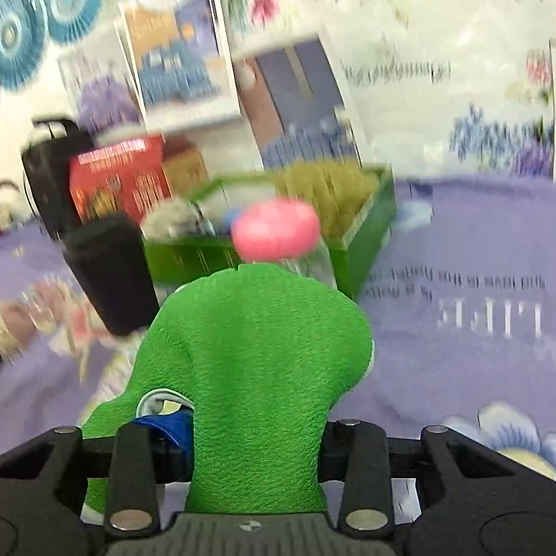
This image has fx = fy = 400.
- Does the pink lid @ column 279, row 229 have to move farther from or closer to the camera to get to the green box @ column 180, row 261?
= farther
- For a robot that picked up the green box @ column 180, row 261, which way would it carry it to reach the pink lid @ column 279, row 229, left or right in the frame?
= right
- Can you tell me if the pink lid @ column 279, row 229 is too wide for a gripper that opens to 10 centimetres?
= No
